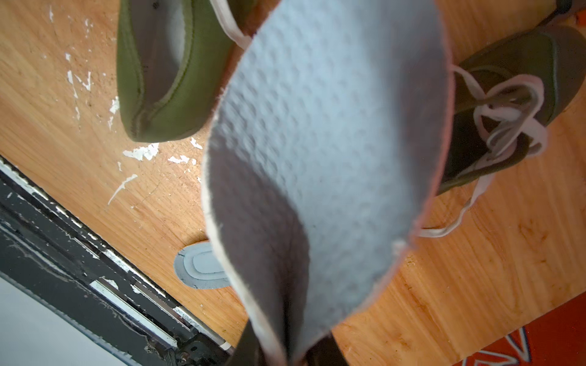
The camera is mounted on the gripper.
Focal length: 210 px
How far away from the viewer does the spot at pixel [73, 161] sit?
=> Roughly 0.219 m.
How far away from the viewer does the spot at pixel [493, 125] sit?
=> Roughly 0.167 m.
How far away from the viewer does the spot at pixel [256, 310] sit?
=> Roughly 0.065 m.
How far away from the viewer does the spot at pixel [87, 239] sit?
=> Roughly 0.249 m.
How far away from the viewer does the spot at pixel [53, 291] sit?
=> Roughly 0.263 m.
